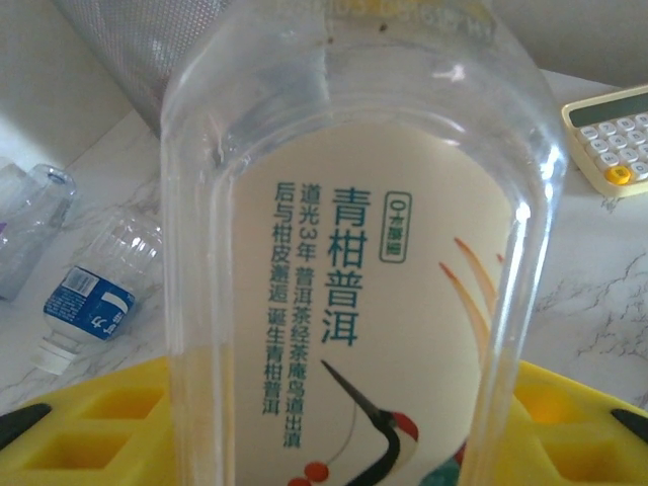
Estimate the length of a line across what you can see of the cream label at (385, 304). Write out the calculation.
Physical span ≈ 3.9 cm
Edge pixels: (235, 304), (493, 304)
Span in pixels = 493 - 235 = 258 px
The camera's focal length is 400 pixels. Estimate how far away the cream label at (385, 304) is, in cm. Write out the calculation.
Depth = focal length * physical span / span in pixels = 400 * 3.9 / 258 = 6.0 cm
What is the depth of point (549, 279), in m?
0.355
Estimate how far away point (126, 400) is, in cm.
6.8
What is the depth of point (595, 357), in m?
0.317
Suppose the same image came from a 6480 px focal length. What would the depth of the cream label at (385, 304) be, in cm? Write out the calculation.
Depth = focal length * physical span / span in pixels = 6480 * 3.9 / 258 = 98.0 cm
